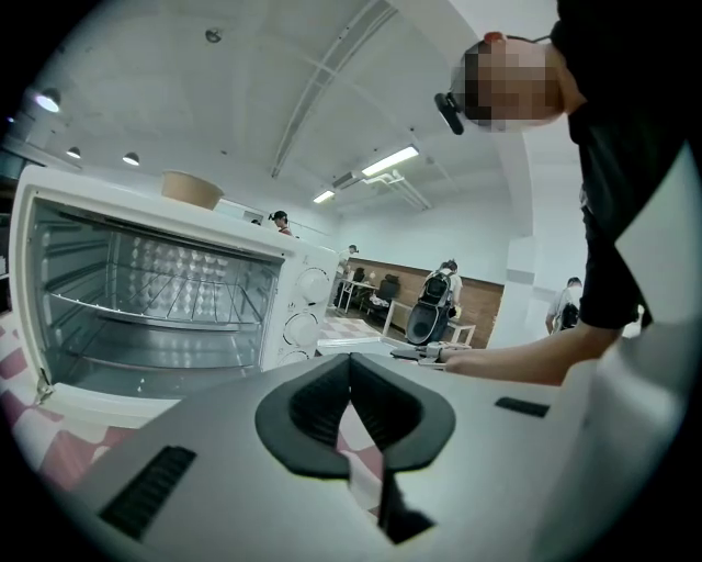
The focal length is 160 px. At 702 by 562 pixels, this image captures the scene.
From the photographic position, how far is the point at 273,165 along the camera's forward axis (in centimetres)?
403.5

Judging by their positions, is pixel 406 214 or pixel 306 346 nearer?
pixel 306 346

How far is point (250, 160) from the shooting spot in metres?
4.02

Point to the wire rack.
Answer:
(142, 312)

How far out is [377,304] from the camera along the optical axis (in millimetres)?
3377

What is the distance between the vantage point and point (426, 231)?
318.2cm

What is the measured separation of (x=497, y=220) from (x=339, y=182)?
3113mm

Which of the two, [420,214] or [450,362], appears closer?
[450,362]

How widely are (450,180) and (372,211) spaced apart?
2.51m

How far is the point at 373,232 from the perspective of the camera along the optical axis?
449.4 centimetres

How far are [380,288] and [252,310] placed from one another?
3.51m

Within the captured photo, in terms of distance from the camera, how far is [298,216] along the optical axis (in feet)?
17.82

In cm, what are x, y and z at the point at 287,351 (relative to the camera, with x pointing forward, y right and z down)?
(22.0, -8.6, 11.0)

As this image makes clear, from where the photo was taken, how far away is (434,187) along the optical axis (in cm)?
292.7

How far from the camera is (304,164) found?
3.87m

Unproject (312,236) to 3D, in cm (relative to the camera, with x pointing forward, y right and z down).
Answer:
(574.3, -126.1, -142.1)

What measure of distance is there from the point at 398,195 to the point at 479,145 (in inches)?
86.71

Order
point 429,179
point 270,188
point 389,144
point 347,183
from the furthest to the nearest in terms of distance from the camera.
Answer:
point 270,188 → point 347,183 → point 429,179 → point 389,144
